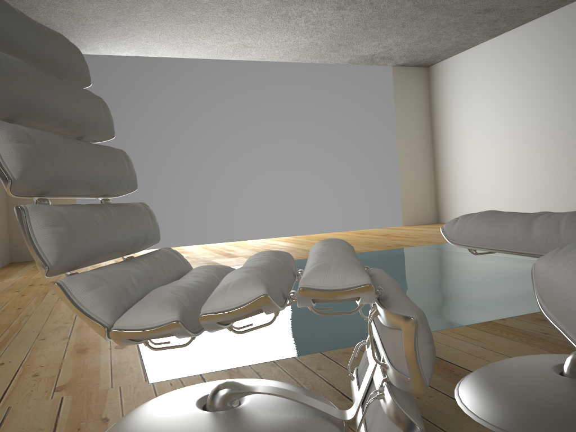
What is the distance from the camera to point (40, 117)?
1.05 metres

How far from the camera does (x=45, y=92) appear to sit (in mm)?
1020

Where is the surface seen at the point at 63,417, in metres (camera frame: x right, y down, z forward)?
(-0.55, 0.53, 1.23)

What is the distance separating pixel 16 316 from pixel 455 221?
7.40 feet

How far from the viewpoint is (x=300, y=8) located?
201 inches

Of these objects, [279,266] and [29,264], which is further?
[29,264]

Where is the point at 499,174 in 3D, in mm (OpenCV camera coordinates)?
(2791, -355, 6571)

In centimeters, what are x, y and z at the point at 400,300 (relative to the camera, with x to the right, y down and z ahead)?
(21, 18, 92)

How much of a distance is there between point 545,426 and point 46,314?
2.34 meters

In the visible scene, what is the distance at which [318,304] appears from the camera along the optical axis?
92.8 inches

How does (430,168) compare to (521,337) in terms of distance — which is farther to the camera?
(430,168)

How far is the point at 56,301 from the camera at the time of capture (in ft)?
9.51

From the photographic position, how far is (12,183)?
843mm

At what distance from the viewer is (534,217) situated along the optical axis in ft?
3.47

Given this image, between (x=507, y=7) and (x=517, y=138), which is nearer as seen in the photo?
(x=507, y=7)

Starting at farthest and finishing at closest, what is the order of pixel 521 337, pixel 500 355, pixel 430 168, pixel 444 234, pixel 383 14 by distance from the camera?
pixel 430 168, pixel 383 14, pixel 521 337, pixel 500 355, pixel 444 234

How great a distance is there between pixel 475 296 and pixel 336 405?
1329 mm

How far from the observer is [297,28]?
18.6ft

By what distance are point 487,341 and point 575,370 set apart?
506 mm

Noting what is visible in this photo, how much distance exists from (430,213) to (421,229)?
116cm

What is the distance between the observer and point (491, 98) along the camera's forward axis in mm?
6620

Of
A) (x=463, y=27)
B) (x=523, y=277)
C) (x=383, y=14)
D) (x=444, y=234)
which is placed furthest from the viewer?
(x=463, y=27)

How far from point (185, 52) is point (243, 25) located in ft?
3.74
